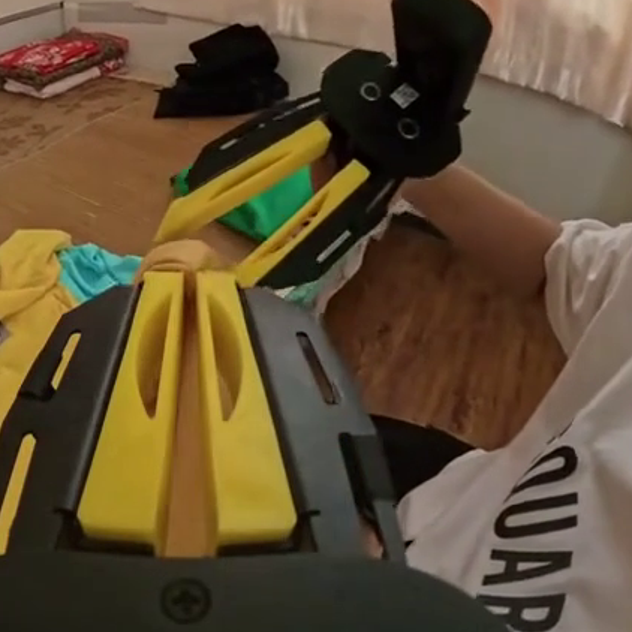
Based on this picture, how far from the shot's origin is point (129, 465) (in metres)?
0.067

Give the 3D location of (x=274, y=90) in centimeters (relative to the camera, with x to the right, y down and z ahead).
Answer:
(-12.3, -86.1, 148.3)

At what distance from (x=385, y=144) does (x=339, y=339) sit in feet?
3.929

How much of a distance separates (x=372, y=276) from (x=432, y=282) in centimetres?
25.2

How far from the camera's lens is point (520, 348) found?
5.106 feet

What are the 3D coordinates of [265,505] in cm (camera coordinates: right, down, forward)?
(-0.7, 3.2, 6.8)

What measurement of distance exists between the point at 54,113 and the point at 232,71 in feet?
2.482

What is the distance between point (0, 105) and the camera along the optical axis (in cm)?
135.3

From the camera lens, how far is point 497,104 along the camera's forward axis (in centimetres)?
143.5

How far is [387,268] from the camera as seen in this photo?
167.0 centimetres

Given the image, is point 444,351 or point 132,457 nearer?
point 132,457

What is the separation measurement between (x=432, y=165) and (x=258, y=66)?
1.525 m

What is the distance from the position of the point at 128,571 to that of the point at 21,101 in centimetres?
208.8

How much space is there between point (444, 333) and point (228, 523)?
5.020ft

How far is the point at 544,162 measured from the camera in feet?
4.933

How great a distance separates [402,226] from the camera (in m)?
1.865

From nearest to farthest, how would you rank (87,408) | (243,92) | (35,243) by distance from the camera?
1. (87,408)
2. (35,243)
3. (243,92)

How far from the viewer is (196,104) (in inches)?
55.44

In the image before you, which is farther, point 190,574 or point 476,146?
point 476,146

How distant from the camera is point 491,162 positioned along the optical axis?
1.577 metres

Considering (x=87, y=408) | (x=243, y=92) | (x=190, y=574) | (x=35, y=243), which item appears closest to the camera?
(x=190, y=574)

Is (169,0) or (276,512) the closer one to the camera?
(276,512)

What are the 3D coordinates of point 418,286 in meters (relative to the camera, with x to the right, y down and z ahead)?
(0.400, -0.108, 1.646)
